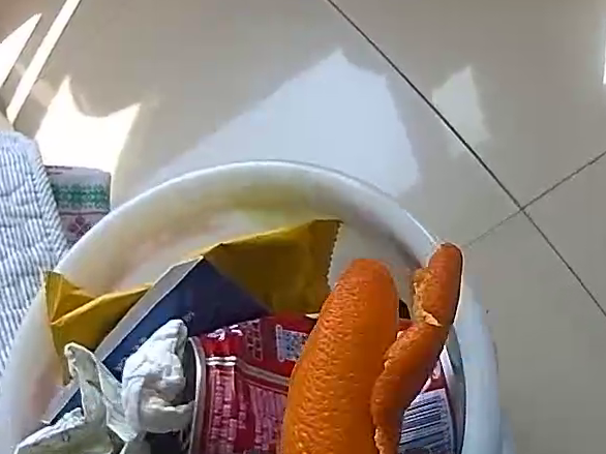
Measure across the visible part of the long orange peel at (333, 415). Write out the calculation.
Actual size ≈ 2.3 cm
Edge pixels: (286, 402), (401, 434)
Size in the image = √((401 - 286)² + (434 - 402)²) = 119 px
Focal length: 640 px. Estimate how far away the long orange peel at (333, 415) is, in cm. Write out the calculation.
Depth = focal length · actual size / size in the image = 640 · 2.3 / 119 = 12.4 cm
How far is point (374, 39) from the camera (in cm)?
64.9
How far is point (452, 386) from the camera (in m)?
0.191
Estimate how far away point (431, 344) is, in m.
0.124
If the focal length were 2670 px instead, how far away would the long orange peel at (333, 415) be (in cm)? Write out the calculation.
Depth = focal length · actual size / size in the image = 2670 · 2.3 / 119 = 51.6 cm
